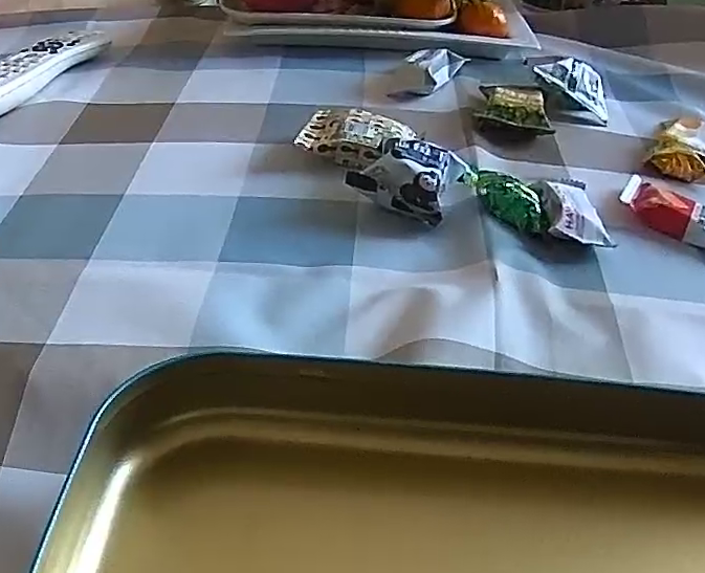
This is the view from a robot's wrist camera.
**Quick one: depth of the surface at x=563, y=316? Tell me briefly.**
About 34.0 centimeters from the camera.

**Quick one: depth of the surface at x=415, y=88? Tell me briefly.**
About 52.1 centimeters from the camera.

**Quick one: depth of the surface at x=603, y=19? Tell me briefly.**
About 65.2 centimeters from the camera.

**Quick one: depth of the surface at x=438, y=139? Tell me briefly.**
About 47.6 centimeters from the camera.

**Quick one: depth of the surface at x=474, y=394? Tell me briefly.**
About 25.2 centimeters from the camera.

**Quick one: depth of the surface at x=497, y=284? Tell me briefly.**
About 34.0 centimeters from the camera.

